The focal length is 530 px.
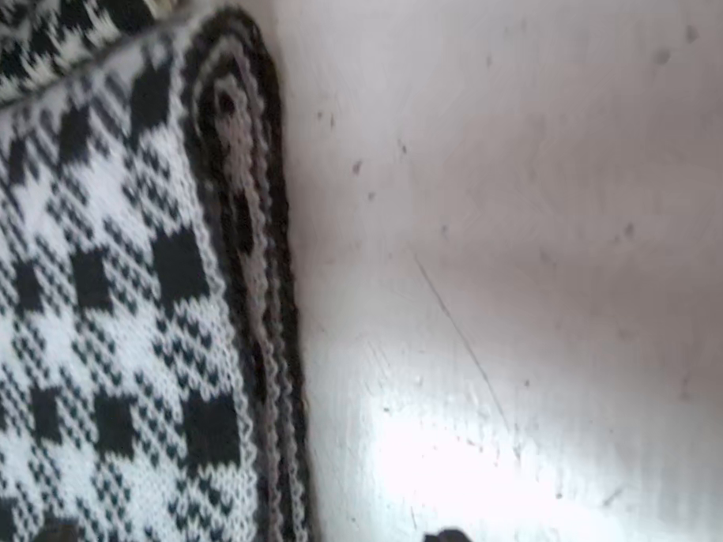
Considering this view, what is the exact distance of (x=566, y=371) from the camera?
0.148 metres

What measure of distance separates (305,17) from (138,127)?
6.4 centimetres

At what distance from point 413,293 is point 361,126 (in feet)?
0.163

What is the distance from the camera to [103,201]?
0.154 m

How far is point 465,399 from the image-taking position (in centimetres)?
15.9

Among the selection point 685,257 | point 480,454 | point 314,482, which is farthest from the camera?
point 314,482

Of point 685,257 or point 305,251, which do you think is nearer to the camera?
point 685,257

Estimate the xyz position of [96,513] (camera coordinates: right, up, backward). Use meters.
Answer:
(-0.094, -0.080, -0.175)

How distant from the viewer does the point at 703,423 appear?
13.8cm

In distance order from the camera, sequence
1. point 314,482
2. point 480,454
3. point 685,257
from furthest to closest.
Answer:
point 314,482 → point 480,454 → point 685,257

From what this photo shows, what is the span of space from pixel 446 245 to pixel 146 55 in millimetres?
103

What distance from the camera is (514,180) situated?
0.489 feet

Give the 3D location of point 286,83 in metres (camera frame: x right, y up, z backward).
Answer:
(-0.026, 0.058, -0.174)

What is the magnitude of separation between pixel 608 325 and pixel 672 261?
0.019m

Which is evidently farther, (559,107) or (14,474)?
(14,474)

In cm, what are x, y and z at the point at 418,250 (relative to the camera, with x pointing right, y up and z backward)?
(1.5, 0.6, -16.1)

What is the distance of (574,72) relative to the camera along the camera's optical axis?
0.142 metres

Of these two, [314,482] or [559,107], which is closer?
[559,107]

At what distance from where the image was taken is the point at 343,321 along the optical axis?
0.565 ft

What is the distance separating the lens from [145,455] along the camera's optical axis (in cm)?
16.2

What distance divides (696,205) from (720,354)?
0.031 meters

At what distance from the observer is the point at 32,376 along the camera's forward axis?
18.2 cm

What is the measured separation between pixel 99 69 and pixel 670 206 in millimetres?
165
